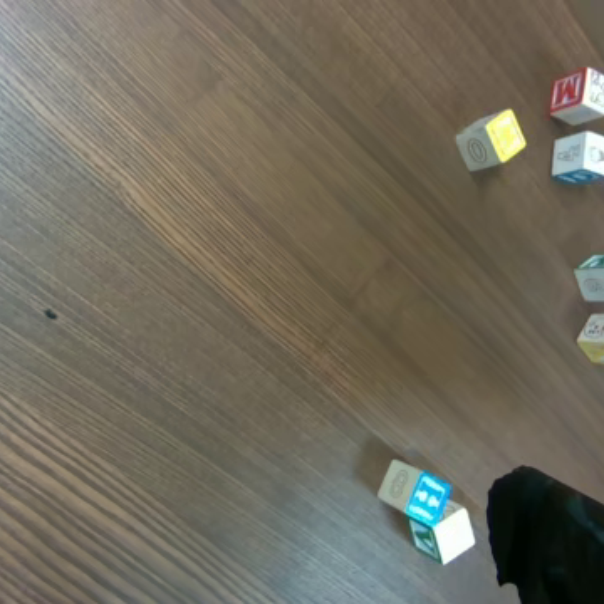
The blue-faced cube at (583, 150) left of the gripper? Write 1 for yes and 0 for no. 0
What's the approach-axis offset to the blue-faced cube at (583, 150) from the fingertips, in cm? 35.6cm along the approach axis.
